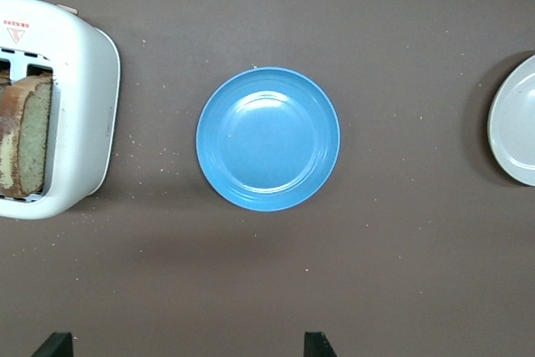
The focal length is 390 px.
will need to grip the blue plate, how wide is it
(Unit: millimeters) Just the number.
198
